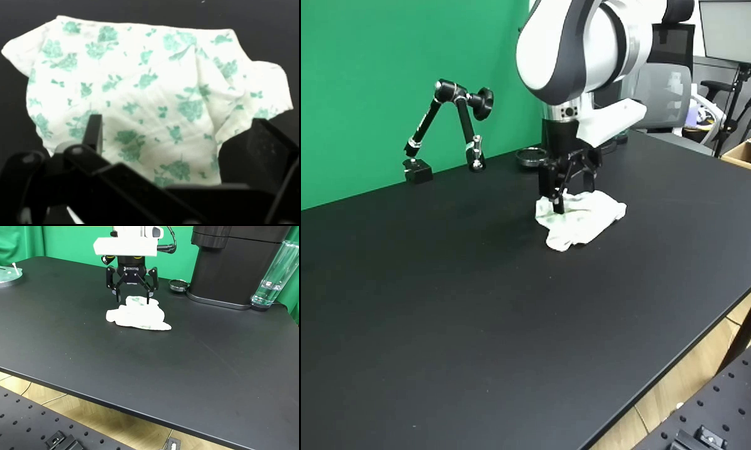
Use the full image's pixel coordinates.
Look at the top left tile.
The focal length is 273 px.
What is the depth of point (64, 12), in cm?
21.0
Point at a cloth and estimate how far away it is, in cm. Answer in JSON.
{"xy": [139, 86], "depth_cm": 16.3}
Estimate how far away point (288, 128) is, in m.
0.215
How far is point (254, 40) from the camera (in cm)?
20.2
